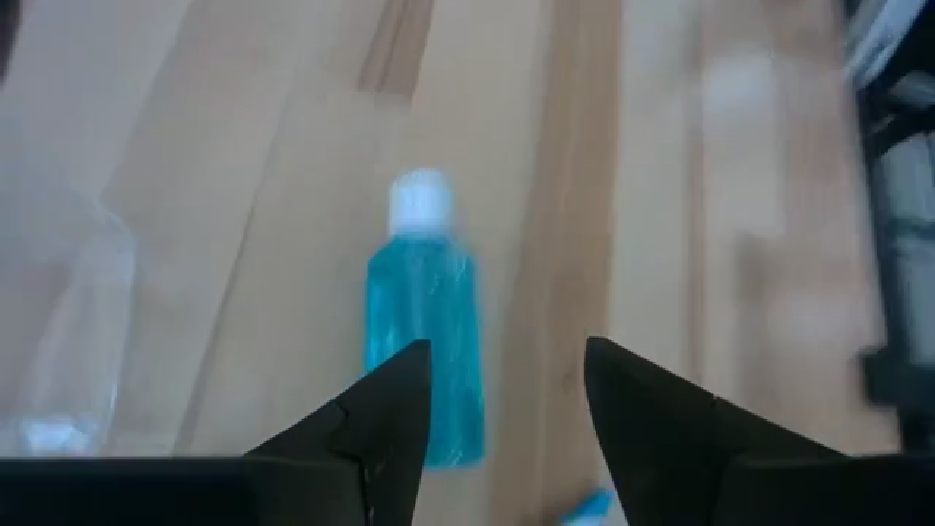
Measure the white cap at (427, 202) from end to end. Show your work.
Real size ≈ 2.2 cm
Opposite edges: (390, 202), (452, 202)
Size in pixels = 452 - 390 = 62 px
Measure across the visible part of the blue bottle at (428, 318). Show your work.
Real size ≈ 3.7 cm
Opposite edges: (365, 322), (477, 316)
Size in pixels = √((477 - 365)² + (322 - 316)²) = 112 px
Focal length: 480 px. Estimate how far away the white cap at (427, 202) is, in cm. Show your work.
Distance = focal length × real size / size in pixels = 480 × 2.2 / 62 = 17.0 cm
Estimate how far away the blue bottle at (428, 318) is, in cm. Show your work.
Distance = focal length × real size / size in pixels = 480 × 3.7 / 112 = 15.9 cm
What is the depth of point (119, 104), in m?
0.158
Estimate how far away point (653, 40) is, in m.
0.235
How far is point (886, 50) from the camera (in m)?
0.264
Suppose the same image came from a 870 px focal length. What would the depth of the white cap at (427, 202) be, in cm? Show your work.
Distance = focal length × real size / size in pixels = 870 × 2.2 / 62 = 30.9 cm
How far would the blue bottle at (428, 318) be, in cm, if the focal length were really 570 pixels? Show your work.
Distance = focal length × real size / size in pixels = 570 × 3.7 / 112 = 18.8 cm
